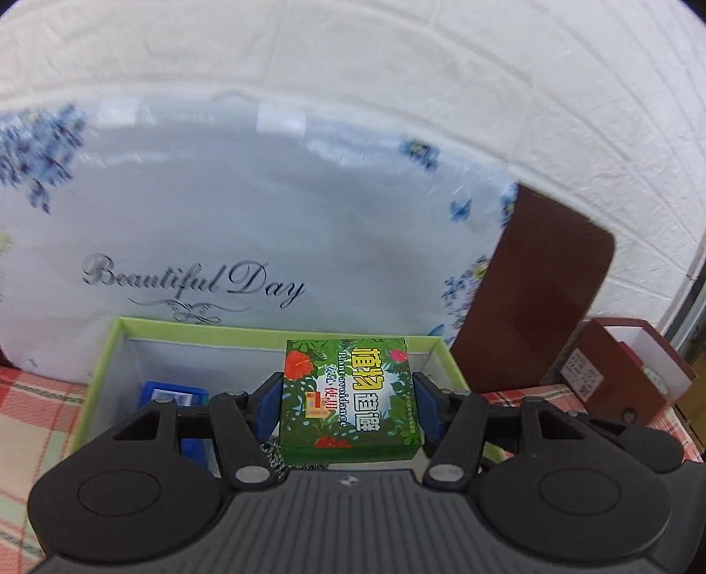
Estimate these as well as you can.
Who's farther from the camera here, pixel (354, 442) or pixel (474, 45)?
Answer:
pixel (474, 45)
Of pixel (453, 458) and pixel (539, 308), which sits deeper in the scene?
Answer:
pixel (539, 308)
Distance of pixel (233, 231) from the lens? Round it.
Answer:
around 20 cm
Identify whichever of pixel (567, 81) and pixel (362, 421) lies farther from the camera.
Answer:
pixel (567, 81)
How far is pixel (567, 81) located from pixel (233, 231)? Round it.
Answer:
around 31 cm
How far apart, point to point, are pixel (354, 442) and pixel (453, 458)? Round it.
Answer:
around 6 cm
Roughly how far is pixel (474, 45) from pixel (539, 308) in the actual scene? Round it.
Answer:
around 27 cm
